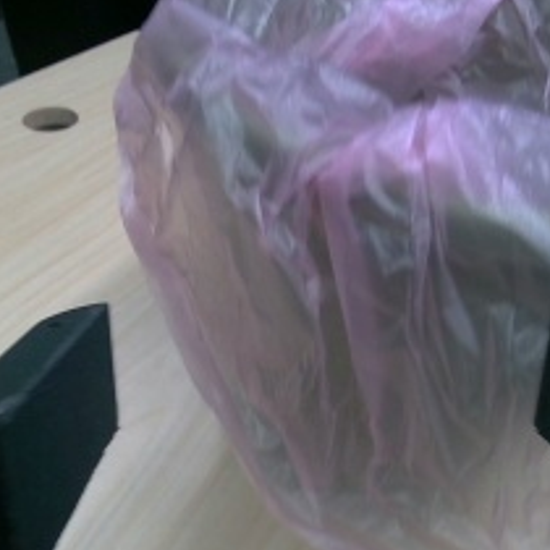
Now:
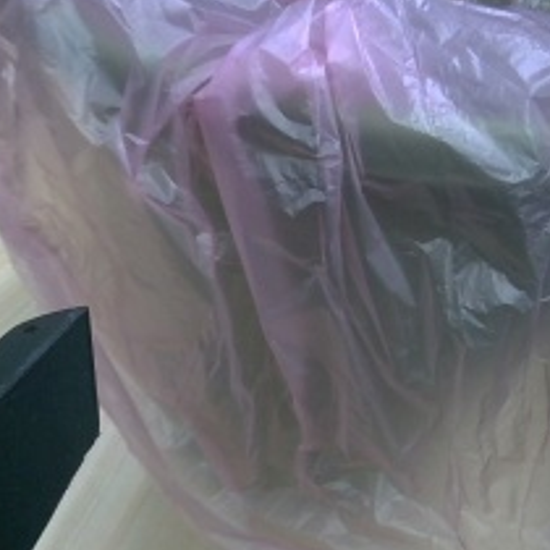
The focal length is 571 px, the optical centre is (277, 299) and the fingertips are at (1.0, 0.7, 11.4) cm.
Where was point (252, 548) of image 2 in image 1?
[323, 539]
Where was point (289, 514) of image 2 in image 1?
[357, 516]
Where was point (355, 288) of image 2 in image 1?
[431, 336]
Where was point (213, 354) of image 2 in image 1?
[309, 376]
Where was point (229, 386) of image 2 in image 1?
[318, 403]
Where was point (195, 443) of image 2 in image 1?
[283, 448]
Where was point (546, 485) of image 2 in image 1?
out of view
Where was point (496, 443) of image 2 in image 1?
[539, 479]
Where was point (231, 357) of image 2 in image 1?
[323, 380]
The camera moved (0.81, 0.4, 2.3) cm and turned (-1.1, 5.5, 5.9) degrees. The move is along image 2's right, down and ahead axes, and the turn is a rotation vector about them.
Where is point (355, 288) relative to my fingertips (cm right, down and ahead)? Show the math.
Match in image 1: (431, 336)
Lens distortion: small
With the camera's turn undone = (431, 336) rotated by (1.1, -5.5, -5.9) degrees = (376, 311)
Shift in y = 311 − 288 = 23 px
Pixels from centre = 311 − 299 = 12 px
Depth = (focal length × move down − pixels from centre × move ahead) ÷ shift = (571 × 0.4 − 12 × 2.3) ÷ 23 = (228.4 − 27.6) ÷ 23 = 200.8 ÷ 23 = 8.7 cm
Right of the camera = (x − centre x) × depth ÷ focal length = (355 − 277) × 8.7 ÷ 571 = 1.2 cm
Down from the camera = (y − centre y) × depth ÷ focal length = (288 − 299) × 8.7 ÷ 571 = -0.2 cm
From the fingertips = (right, down, depth) − fingertips = (1.2, -0.2, 8.7) − (1.0, 0.7, 11.4) = (0.2, -0.9, -2.7) cm
Between the fingers? maybe
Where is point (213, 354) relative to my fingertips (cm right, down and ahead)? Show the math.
Match in image 1: (309, 376)
Lens distortion: small
With the camera's turn undone = (309, 376) rotated by (1.1, -5.5, -5.9) degrees = (261, 364)
Shift in x = 261 − 213 = 48 px
Pixels from centre = 261 − 277 = -16 px
Depth = (focal length × move right − pixels from centre × move ahead) ÷ shift = (571 × 0.81 − (-16) × 2.3) ÷ 48 = (462.51 − (-36.8)) ÷ 48 = 499.31 ÷ 48 = 10.4 cm
Right of the camera = (x − centre x) × depth ÷ focal length = (213 − 277) × 10.4 ÷ 571 = -1.2 cm
Down from the camera = (y − centre y) × depth ÷ focal length = (354 − 299) × 10.4 ÷ 571 = 1.0 cm
From the fingertips = (right, down, depth) − fingertips = (-1.2, 1.0, 10.4) − (1.0, 0.7, 11.4) = (-2.2, 0.3, -1.0) cm
Between the fingers? maybe
